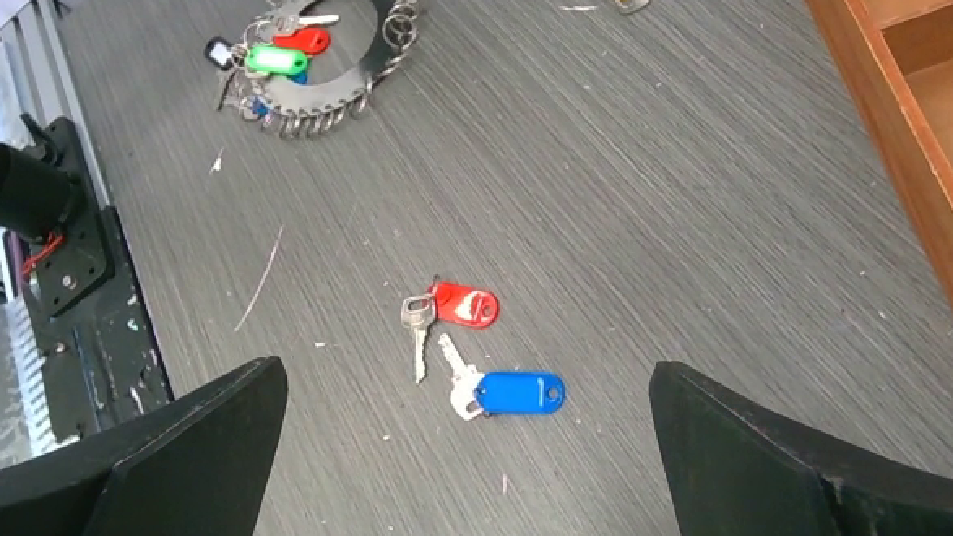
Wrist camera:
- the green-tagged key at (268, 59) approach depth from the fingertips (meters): 0.37
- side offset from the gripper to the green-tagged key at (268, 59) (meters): 0.16 to the left
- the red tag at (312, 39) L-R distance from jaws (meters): 0.12 to the left
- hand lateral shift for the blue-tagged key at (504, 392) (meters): 0.02 to the right
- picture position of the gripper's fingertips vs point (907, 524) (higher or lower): higher
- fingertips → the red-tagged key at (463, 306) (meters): 0.22
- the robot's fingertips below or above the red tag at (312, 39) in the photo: below
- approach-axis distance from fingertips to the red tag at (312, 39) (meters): 0.39
